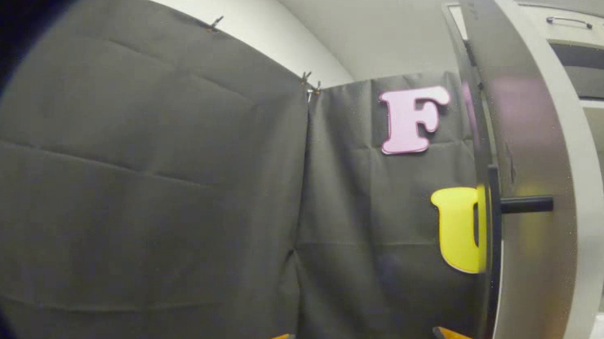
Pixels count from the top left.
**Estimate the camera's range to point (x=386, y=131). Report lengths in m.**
1.014 m.

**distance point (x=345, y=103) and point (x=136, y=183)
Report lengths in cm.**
93.3 cm.

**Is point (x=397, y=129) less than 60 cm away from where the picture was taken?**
Nope.

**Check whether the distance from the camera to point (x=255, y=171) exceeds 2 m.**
Nope.

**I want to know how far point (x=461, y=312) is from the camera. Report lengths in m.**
0.623 m.

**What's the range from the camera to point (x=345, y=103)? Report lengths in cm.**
116.6 cm.

